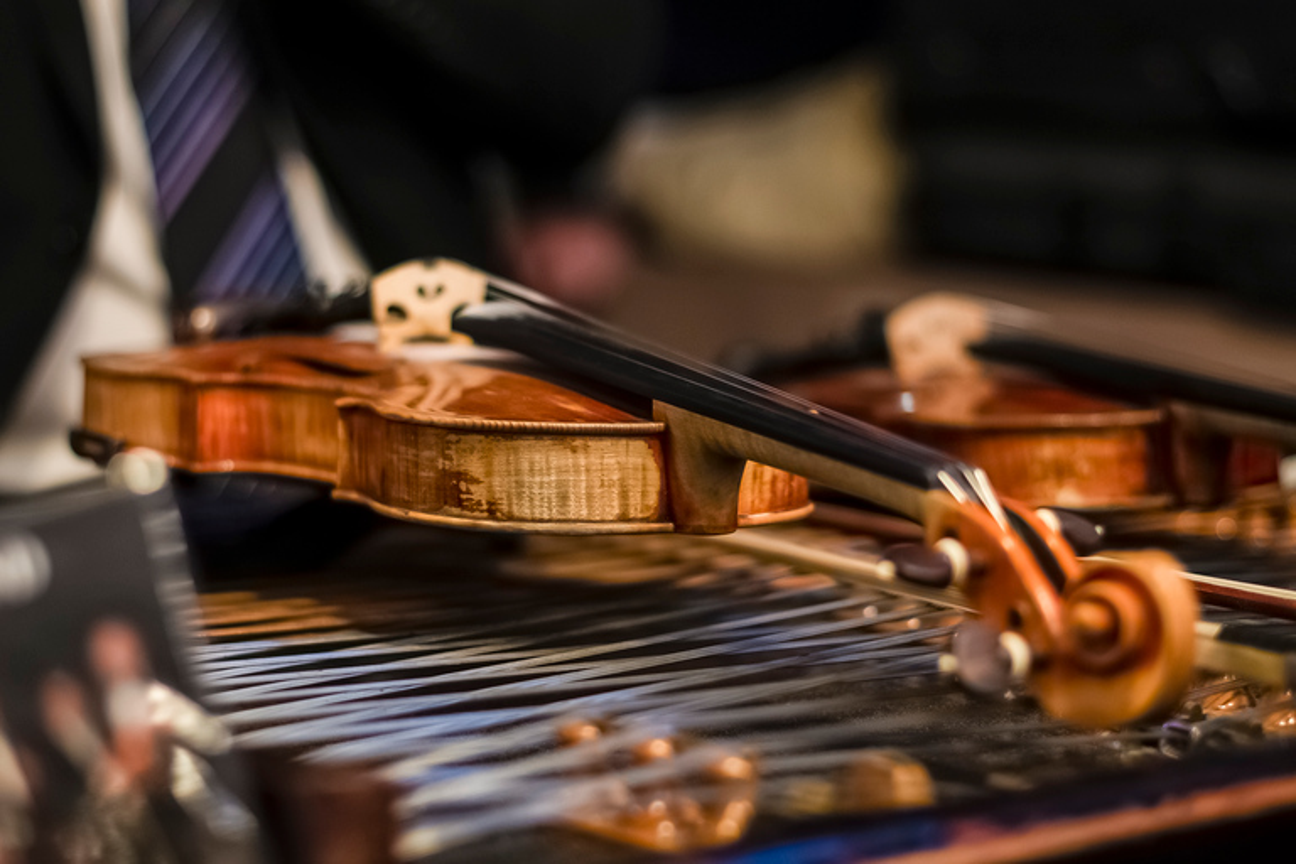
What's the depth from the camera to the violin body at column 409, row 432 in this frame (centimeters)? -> 79.6 cm, roughly.
